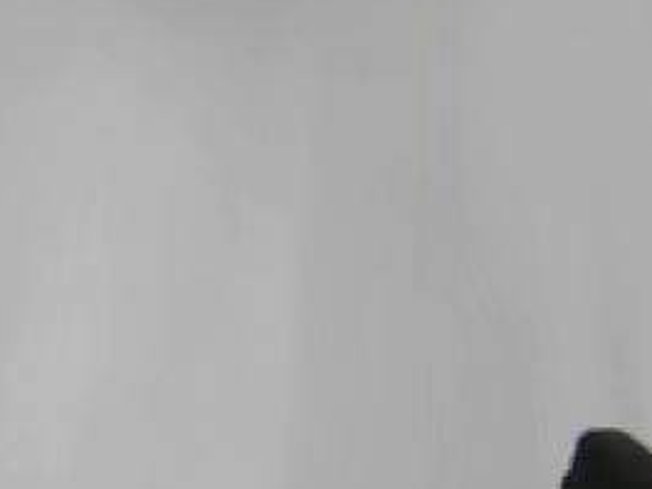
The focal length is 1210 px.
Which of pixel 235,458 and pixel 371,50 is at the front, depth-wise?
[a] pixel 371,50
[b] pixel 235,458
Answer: b
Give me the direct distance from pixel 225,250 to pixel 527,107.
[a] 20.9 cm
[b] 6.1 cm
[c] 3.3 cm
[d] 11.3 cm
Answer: d
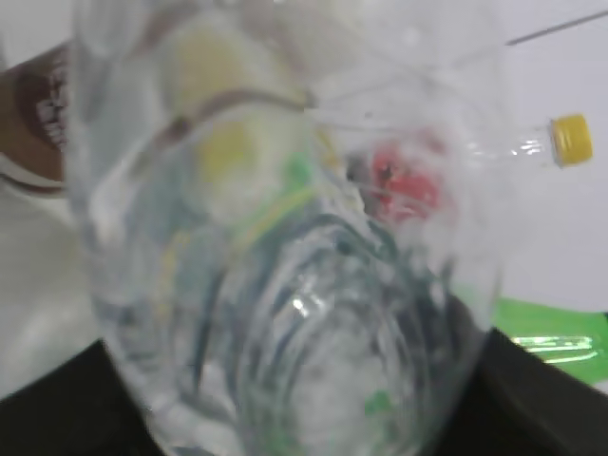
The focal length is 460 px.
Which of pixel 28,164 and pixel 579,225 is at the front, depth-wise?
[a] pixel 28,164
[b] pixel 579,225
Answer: a
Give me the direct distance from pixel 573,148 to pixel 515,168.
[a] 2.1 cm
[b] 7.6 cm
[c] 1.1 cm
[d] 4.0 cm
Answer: d
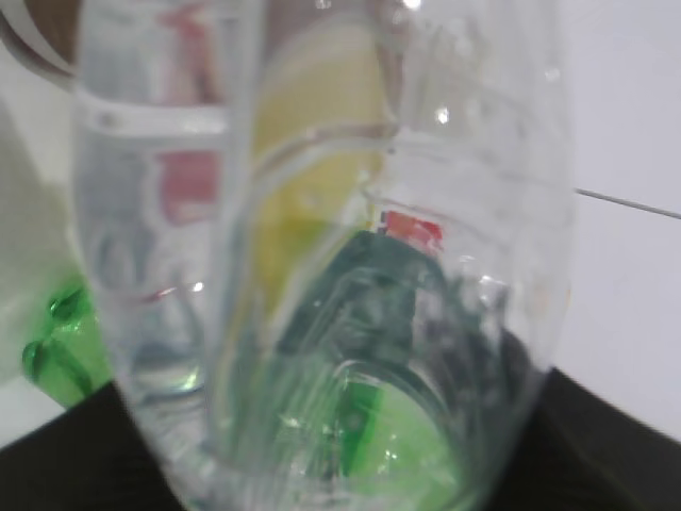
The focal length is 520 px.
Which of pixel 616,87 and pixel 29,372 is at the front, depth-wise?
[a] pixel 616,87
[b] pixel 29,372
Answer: b
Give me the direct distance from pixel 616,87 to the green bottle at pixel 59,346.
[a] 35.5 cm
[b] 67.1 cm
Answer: a
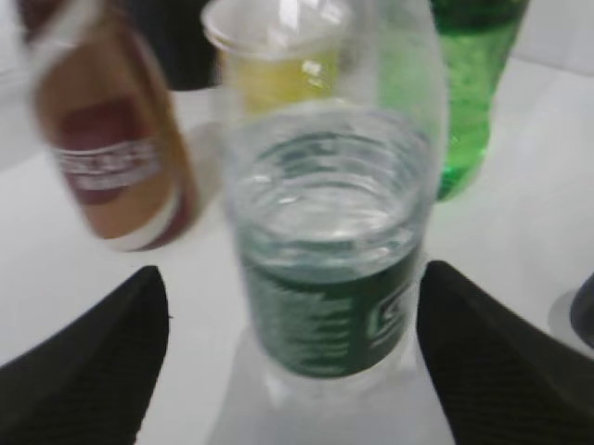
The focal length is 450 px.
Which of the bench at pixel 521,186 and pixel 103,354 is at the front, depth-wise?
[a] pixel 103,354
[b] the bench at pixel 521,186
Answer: a
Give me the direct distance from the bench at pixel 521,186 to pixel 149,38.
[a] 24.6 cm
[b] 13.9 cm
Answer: a
